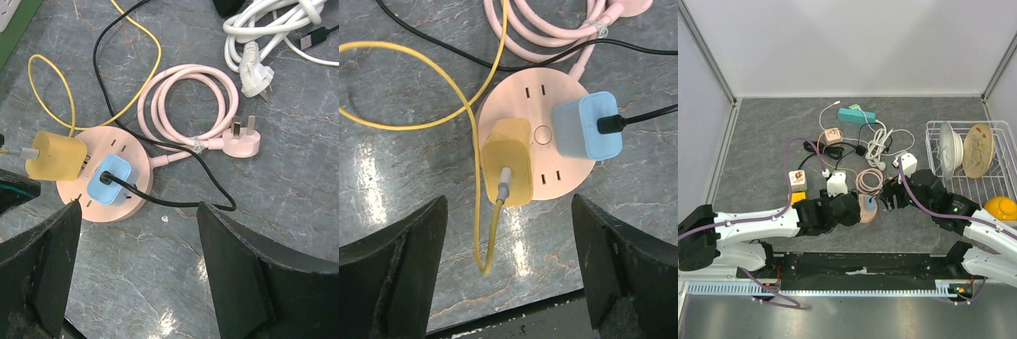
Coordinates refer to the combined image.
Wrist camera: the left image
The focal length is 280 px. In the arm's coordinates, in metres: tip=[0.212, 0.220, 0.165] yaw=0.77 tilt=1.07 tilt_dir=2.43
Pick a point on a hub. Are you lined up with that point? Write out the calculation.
Hub: at (109, 213)
Spot straight below the gripper: (163, 217)
Error right in the image ~ -0.051 m
Error up in the image ~ 0.003 m
Image right, in the arm's axes = (cos(yaw), sin(yaw)) = (cos(0.77), sin(0.77)) = (0.718, 0.696)
Image up, in the arm's axes = (-sin(yaw), cos(yaw)) = (-0.696, 0.718)
Move = error right * image right + error up * image up = -0.051 * (0.718, 0.696) + 0.003 * (-0.696, 0.718) = (-0.039, -0.033) m
Target = tip + move = (0.212, 0.220) + (-0.039, -0.033) = (0.173, 0.187) m
Distance to move = sqrt((-0.039)**2 + (-0.033)**2) = 0.051 m
Lined up (within 0.02 m)? 0.051 >= 0.02, so no
